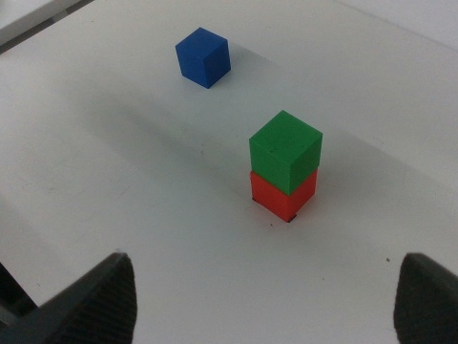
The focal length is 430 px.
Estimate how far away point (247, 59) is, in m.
0.625
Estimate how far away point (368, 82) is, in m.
0.583
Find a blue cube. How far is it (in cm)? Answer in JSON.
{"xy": [202, 52], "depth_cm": 55.7}
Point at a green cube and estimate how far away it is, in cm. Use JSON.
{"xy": [285, 142], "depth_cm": 39.7}
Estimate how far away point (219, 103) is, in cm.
57.9
